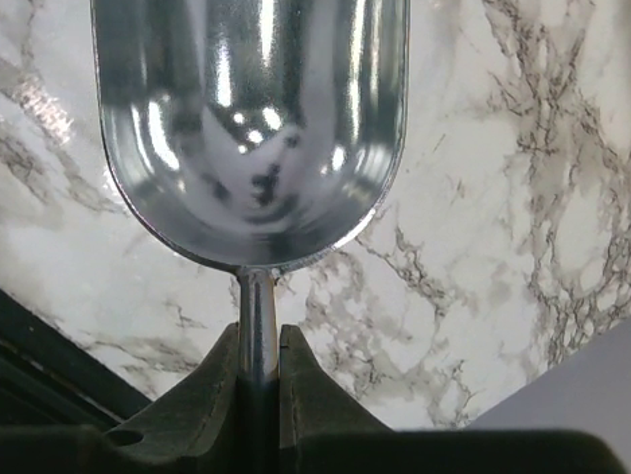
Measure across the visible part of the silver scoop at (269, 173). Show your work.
Actual span ≈ 6.0 cm
Opposite edges: (113, 173), (393, 173)
Span in the image = 393 - 113 = 280 px
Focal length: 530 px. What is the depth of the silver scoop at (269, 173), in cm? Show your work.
Depth = focal length × actual span / span in the image = 530 × 6.0 / 280 = 11.4 cm
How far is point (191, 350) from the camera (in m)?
0.358
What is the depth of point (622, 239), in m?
0.430
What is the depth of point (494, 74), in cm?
31.3
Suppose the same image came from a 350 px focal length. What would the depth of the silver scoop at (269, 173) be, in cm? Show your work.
Depth = focal length × actual span / span in the image = 350 × 6.0 / 280 = 7.5 cm
